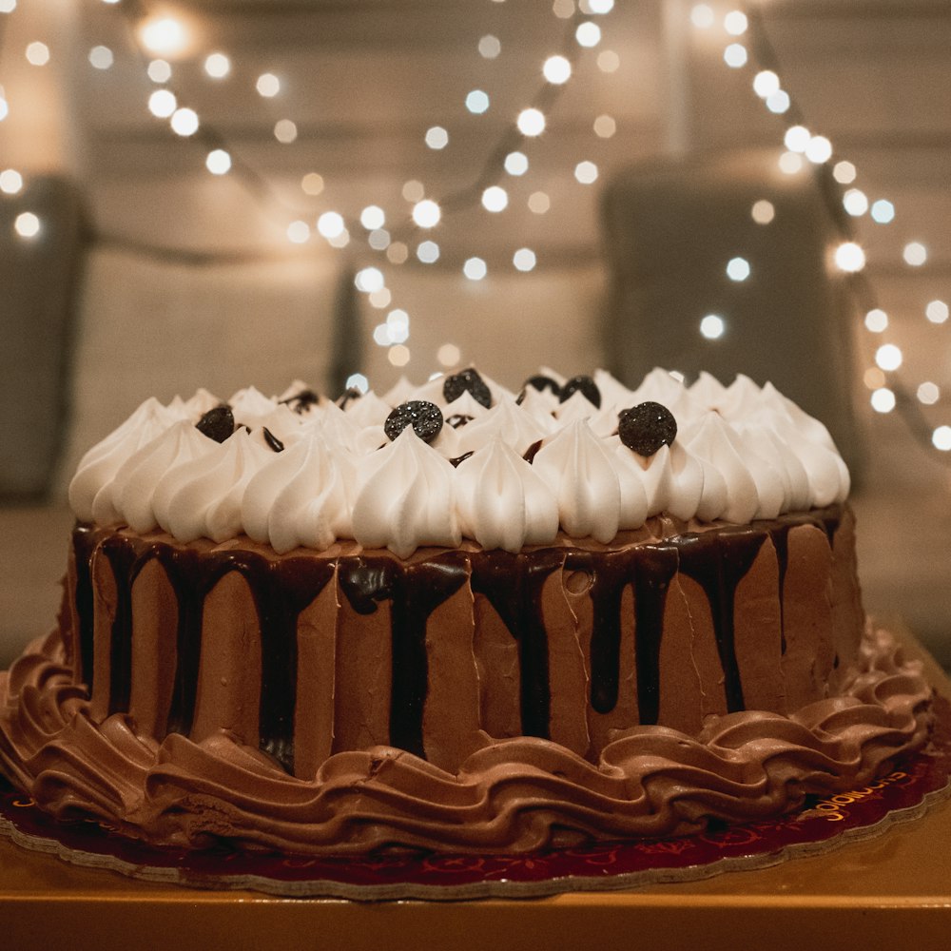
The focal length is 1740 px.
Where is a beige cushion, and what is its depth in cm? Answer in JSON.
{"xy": [194, 335], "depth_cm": 255.1}
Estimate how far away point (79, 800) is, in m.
1.359
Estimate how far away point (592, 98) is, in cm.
271.6
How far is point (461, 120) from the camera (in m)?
2.722
